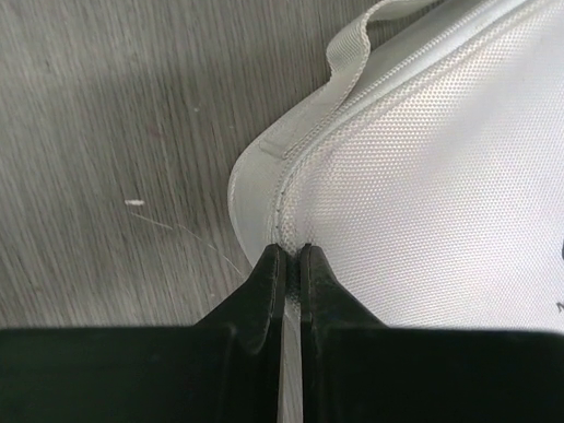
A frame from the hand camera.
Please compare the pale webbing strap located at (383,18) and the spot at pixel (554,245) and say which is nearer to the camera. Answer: the spot at pixel (554,245)
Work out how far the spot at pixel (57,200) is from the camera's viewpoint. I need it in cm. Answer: 20.1 cm
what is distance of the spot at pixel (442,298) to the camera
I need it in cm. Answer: 17.6 cm
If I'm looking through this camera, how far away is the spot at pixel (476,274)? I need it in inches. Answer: 7.0 in
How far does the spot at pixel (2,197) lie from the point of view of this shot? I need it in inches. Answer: 7.6 in
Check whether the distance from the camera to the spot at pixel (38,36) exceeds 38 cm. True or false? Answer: false
